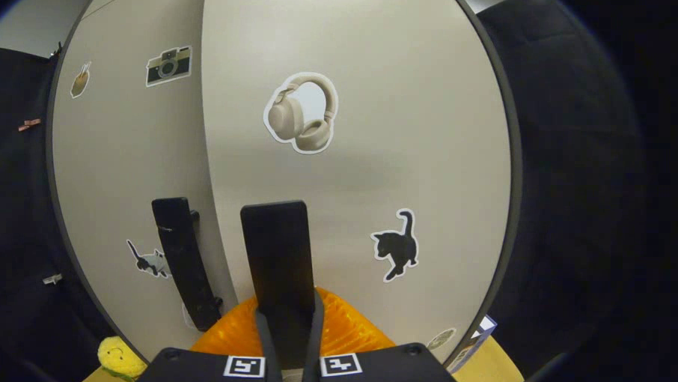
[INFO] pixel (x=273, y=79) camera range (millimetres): 118
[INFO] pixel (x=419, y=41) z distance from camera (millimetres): 133
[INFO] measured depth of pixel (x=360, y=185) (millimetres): 142
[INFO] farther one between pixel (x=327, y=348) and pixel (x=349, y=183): pixel (x=349, y=183)
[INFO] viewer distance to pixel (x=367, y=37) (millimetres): 125
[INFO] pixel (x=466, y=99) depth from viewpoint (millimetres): 148
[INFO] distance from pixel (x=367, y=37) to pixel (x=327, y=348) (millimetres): 188
